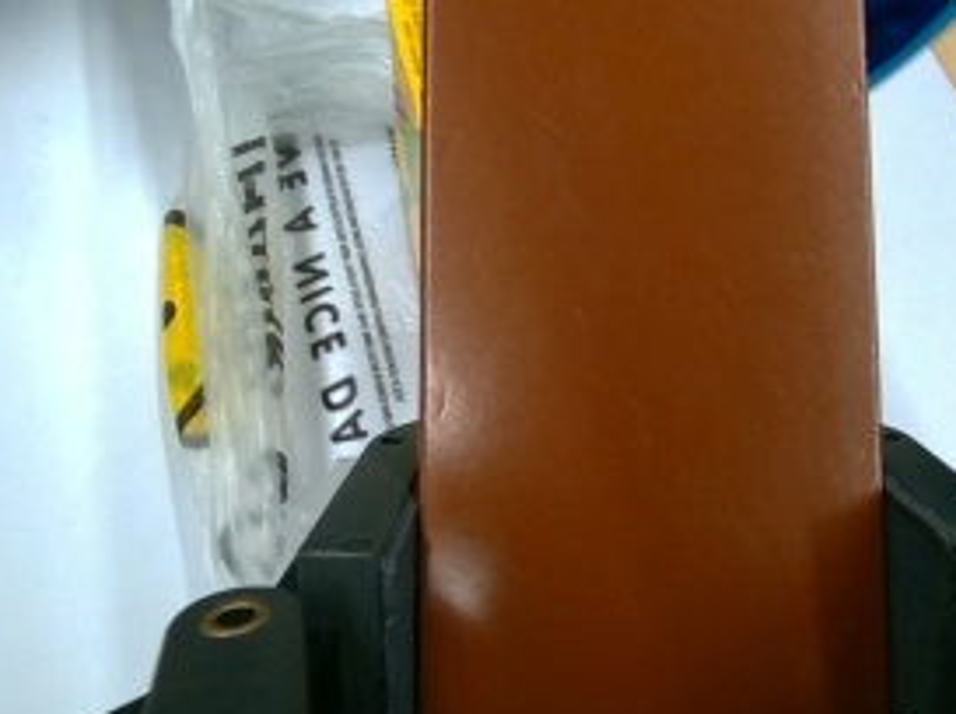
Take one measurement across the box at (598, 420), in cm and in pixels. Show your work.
Actual span ≈ 4.7 cm
Edge pixels: (425, 420), (877, 420)
Span in the image = 877 - 425 = 452 px
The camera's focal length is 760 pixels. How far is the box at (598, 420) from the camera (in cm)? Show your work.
Distance = focal length · actual span / span in the image = 760 · 4.7 / 452 = 7.9 cm
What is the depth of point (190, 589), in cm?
26.7
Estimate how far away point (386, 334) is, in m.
0.32
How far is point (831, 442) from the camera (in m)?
0.08
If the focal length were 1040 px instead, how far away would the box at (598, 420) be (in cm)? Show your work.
Distance = focal length · actual span / span in the image = 1040 · 4.7 / 452 = 10.8 cm
